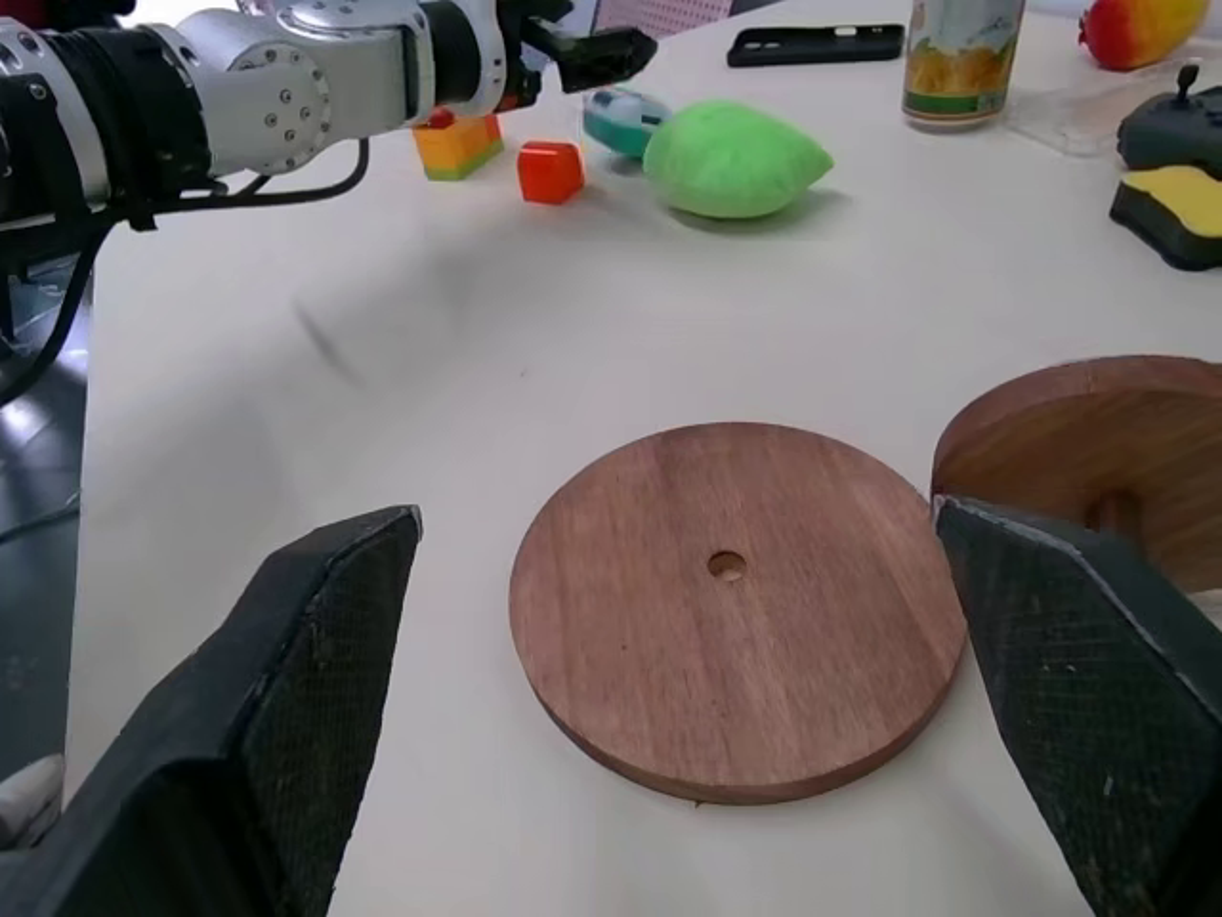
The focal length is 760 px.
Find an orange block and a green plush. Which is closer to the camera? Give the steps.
Orange block: pixel (548, 172), depth ≈ 46.8 cm
Green plush: pixel (722, 161), depth ≈ 39.6 cm
Depths: 39.6 < 46.8
Answer: green plush
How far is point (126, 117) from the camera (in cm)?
27.2
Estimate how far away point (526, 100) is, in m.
0.430
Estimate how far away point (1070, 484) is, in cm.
18.9
